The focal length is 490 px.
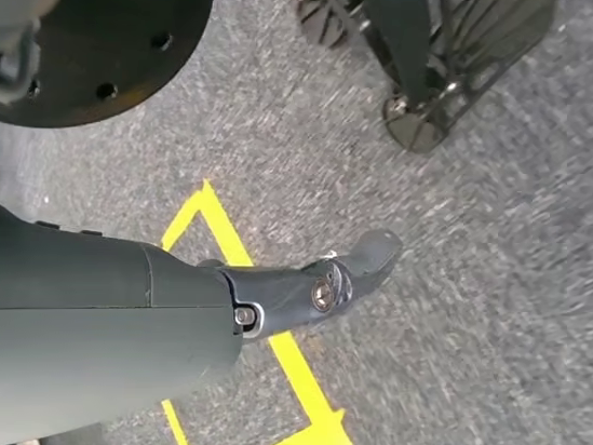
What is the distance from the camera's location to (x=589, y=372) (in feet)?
1.621

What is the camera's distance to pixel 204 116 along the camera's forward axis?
90.4 centimetres

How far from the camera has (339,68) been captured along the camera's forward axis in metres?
0.679

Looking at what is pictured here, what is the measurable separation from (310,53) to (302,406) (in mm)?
545

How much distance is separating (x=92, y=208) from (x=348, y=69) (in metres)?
0.906

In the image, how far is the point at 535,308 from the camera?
526mm

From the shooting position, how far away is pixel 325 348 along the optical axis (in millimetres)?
732

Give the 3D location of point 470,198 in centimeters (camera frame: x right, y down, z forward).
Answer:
(19.7, -2.8, 56.5)

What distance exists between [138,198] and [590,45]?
91.6 centimetres

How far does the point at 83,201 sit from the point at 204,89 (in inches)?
25.39

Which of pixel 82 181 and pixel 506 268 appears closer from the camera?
pixel 506 268

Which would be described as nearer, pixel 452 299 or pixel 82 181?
pixel 452 299

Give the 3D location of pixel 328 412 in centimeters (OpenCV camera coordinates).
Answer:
(4.8, 28.7, 73.4)

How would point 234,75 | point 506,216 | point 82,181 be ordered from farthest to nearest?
point 82,181
point 234,75
point 506,216

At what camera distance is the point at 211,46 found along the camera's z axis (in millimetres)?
875

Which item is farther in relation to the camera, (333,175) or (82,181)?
(82,181)

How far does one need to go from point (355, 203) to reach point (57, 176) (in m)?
1.131

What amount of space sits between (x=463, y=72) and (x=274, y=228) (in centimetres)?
37.8

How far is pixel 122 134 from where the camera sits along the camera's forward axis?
114.5cm

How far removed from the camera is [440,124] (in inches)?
22.30

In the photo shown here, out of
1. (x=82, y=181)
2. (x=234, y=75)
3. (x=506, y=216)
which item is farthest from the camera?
(x=82, y=181)

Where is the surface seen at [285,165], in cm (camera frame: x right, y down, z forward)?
(-1.8, -8.9, 76.5)

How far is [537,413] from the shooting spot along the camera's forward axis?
1.742 feet
